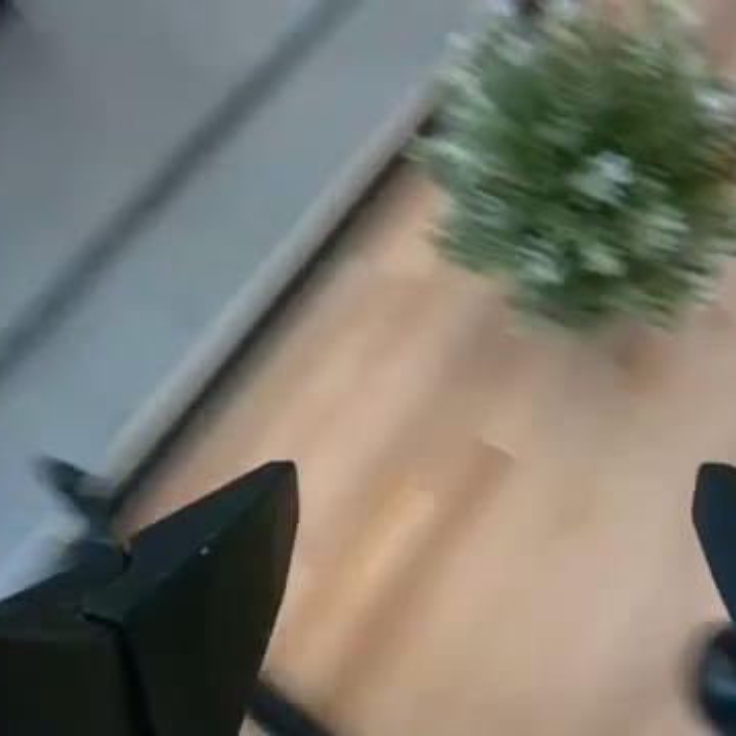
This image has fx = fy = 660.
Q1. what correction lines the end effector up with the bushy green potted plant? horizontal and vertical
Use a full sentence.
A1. Pointing the fingers straight at the bushy green potted plant calls for a shift of 6.5 centimeters to the right and 4.7 centimeters up.

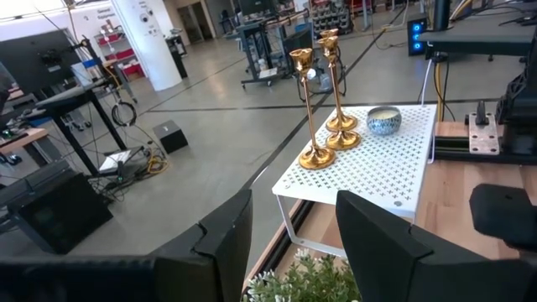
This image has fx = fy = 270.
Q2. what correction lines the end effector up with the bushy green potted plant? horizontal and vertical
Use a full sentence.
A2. Pointing the fingers straight at the bushy green potted plant calls for a shift of 3.7 centimeters to the right and 16.2 centimeters down.

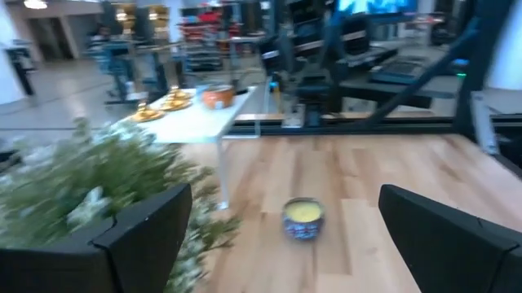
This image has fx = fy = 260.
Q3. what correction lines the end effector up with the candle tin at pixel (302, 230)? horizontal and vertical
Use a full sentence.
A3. Pointing the fingers straight at the candle tin at pixel (302, 230) calls for a shift of 4.7 centimeters to the right and 19.2 centimeters down.

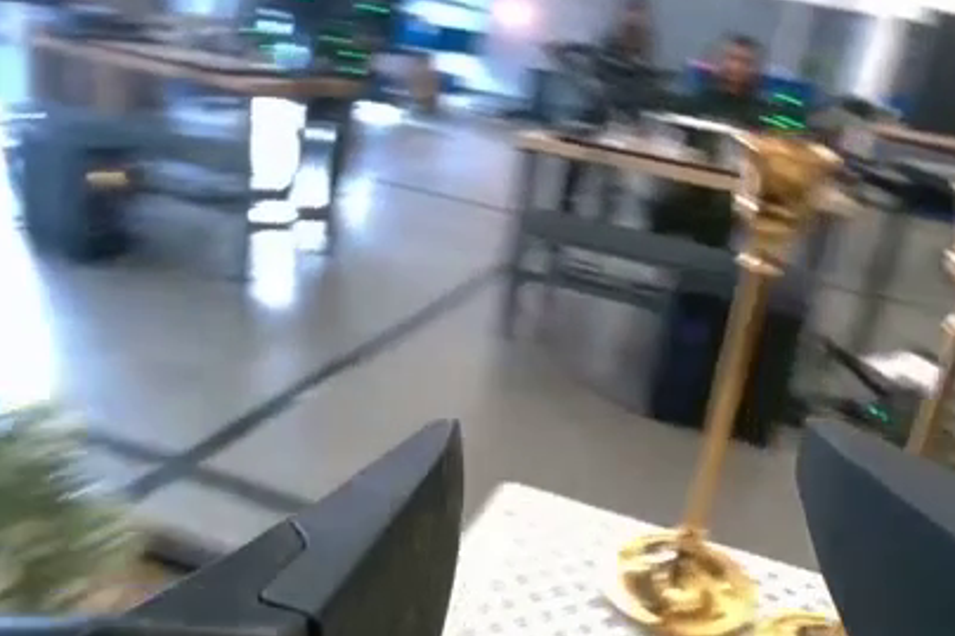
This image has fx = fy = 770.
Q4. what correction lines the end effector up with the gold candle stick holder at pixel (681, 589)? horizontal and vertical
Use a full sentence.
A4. Pointing the fingers straight at the gold candle stick holder at pixel (681, 589) calls for a shift of 3.4 centimeters to the right and 16.0 centimeters down.

